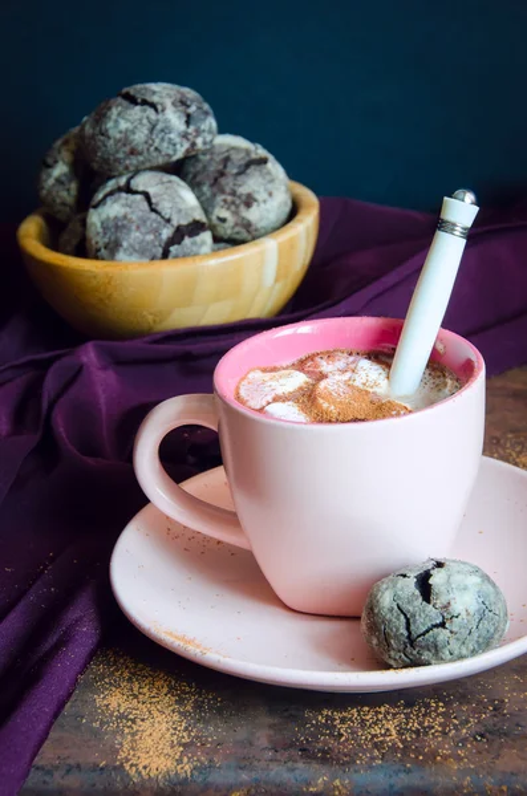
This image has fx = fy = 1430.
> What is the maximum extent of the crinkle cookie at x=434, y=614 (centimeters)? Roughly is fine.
Maybe 4 centimeters.
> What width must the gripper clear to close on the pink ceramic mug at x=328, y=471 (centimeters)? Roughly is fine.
Something like 9 centimeters.
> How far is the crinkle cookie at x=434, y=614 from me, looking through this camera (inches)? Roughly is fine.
Close to 17 inches.
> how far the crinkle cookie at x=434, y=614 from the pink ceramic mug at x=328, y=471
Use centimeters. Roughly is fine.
approx 5 centimeters
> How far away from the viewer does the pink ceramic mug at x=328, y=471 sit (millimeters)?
It's about 447 millimeters away.
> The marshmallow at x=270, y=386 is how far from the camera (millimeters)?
Estimated at 491 millimeters.
